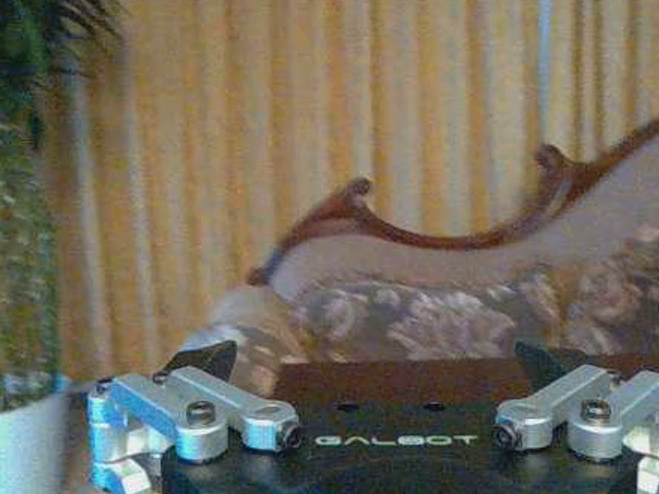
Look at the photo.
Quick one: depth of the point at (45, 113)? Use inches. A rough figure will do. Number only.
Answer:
87
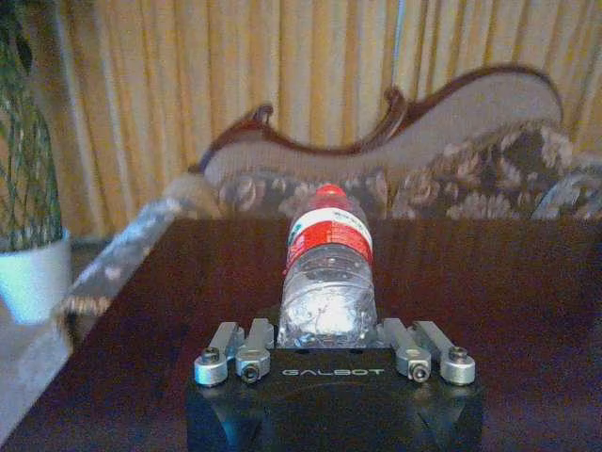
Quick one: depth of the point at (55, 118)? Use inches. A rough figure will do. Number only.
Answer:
79
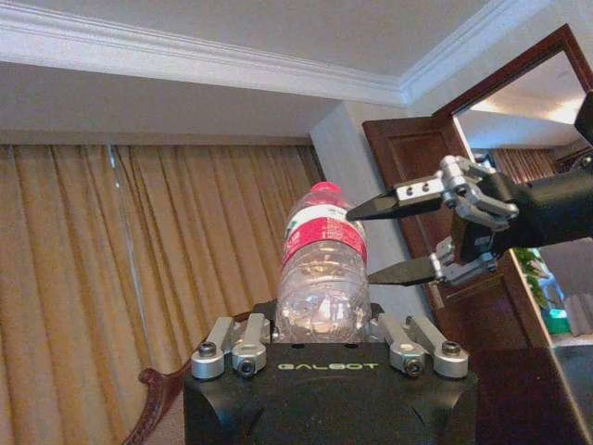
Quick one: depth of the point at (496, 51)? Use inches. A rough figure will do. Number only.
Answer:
93
